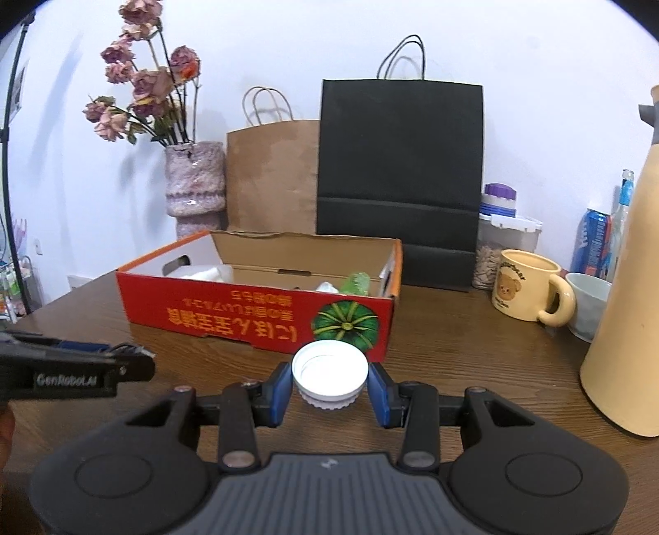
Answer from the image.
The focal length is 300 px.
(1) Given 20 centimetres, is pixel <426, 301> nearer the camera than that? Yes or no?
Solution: No.
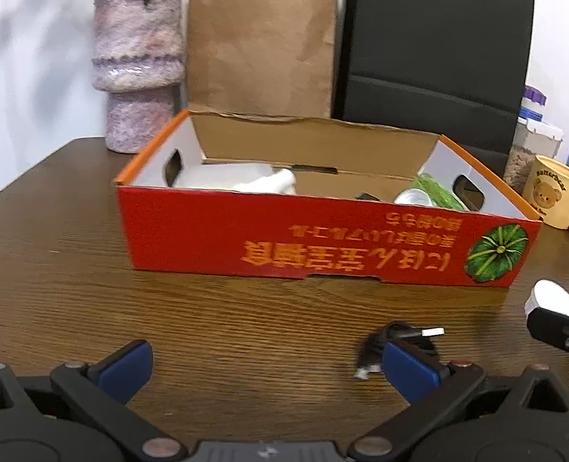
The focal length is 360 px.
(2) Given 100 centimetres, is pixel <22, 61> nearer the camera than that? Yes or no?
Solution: Yes.
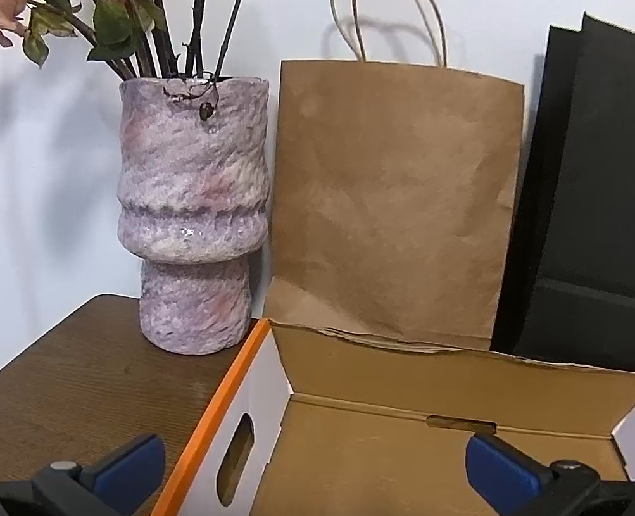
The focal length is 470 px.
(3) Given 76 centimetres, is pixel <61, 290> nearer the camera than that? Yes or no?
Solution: Yes.
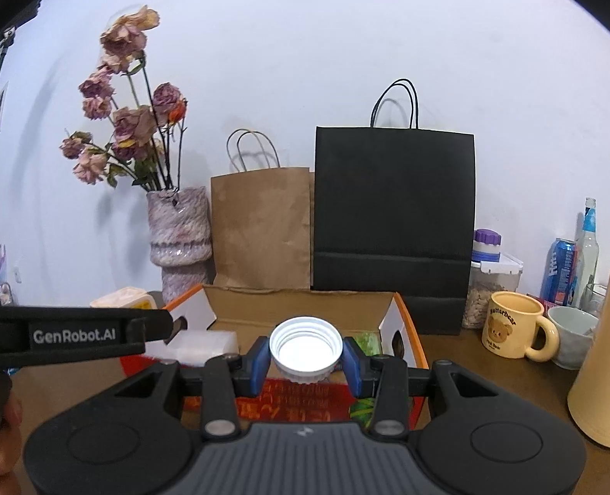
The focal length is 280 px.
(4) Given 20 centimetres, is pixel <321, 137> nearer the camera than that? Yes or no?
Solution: No.
